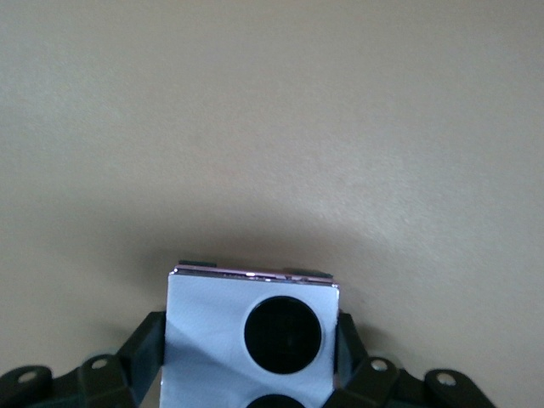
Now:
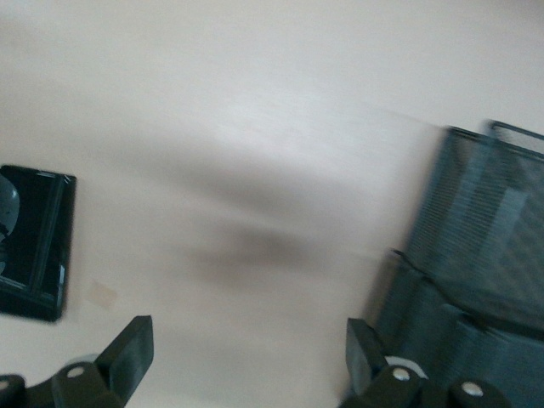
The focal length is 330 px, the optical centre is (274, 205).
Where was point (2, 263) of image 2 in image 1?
out of view
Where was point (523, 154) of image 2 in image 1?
out of view
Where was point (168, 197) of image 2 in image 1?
[507, 325]
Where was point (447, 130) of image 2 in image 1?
out of view
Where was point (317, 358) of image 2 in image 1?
out of view
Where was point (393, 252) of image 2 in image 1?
out of view
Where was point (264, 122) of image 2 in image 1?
out of view
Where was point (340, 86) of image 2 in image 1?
out of view
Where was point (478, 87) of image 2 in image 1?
out of view
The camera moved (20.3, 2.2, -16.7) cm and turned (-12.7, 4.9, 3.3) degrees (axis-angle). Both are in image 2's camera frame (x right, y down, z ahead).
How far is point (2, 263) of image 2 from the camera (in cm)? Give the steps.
Match in image 1: out of view, so can't triangulate
Depth by eye ≈ 33.5 cm
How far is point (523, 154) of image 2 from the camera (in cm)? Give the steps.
Match in image 1: out of view, so can't triangulate
Depth by eye ≈ 32.8 cm
